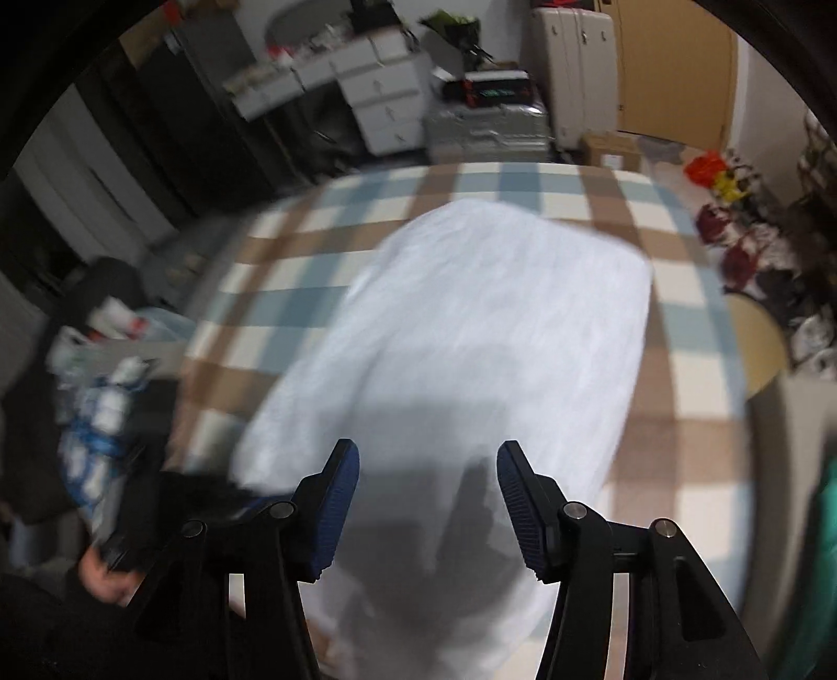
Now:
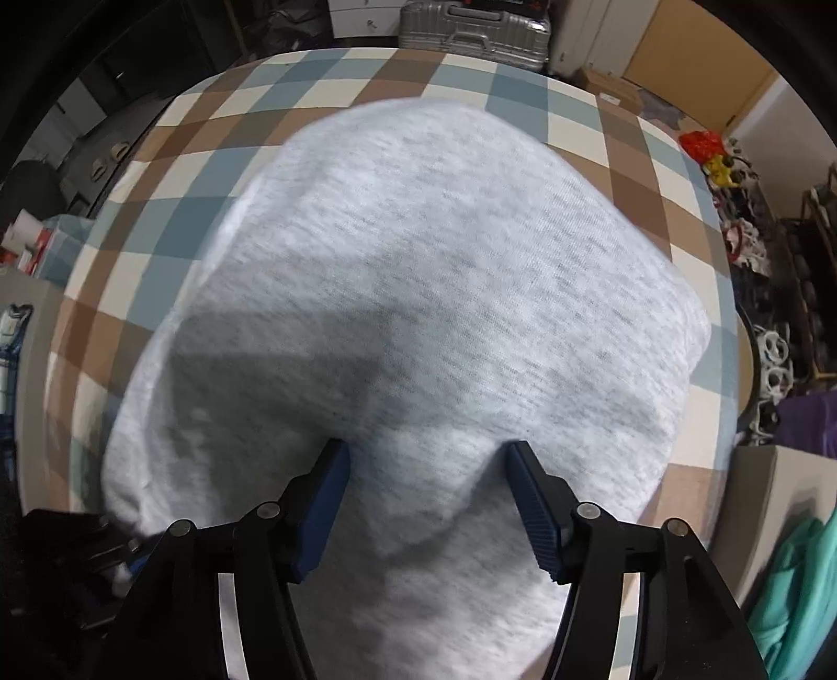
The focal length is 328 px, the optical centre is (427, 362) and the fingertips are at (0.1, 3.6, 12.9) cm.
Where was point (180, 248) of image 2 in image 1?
[294, 321]
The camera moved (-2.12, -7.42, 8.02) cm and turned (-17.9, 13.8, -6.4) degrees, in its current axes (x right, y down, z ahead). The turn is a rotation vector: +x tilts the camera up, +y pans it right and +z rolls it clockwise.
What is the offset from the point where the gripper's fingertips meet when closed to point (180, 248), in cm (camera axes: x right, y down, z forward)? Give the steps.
Same point in image 1: (294, 321)
Lens distortion: too large to triangulate
Depth ≈ 18.2 cm
Right of the camera ≈ -18.6 cm
Down from the camera ≈ -8.6 cm
Offset = (right, down, depth) - fingertips = (-18.6, -8.6, 18.2) - (0.1, 3.6, 12.9) = (-18.7, -12.2, 5.3) cm
Between the fingers? no
